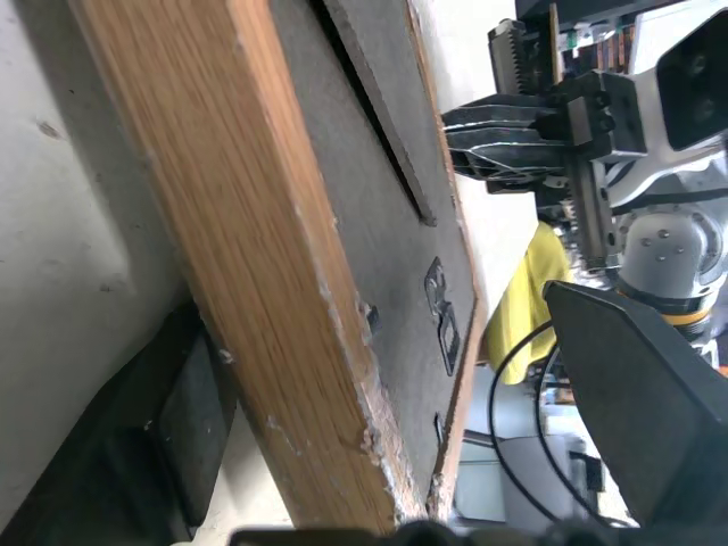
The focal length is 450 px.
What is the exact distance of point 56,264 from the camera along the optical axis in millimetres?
69

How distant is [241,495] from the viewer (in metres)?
0.10

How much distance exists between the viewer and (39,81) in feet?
0.22

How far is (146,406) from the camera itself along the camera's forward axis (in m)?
0.06

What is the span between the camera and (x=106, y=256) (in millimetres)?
76

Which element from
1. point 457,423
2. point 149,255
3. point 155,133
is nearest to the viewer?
point 155,133

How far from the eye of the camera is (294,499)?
7.7 cm

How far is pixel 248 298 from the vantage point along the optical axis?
64 mm

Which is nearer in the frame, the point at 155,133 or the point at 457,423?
the point at 155,133

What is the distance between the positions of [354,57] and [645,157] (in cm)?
15.5

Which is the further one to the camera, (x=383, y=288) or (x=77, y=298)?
(x=383, y=288)

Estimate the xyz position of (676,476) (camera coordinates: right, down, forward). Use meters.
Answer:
(0.046, 0.029, 0.065)

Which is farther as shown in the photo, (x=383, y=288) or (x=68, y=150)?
(x=383, y=288)

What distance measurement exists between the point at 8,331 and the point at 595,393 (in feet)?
0.33

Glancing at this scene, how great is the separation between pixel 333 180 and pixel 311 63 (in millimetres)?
22

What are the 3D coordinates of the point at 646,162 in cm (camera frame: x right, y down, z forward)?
(12.1, -4.8, 18.9)

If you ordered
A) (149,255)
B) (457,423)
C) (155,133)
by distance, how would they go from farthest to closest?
(457,423) → (149,255) → (155,133)

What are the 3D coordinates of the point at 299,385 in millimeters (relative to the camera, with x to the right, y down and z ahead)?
(-10, 16, 67)

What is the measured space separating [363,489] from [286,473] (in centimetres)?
1.3

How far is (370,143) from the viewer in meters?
0.10

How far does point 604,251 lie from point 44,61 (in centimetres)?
18.3

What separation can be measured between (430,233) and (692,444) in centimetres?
10.2

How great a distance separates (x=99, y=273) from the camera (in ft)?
0.24
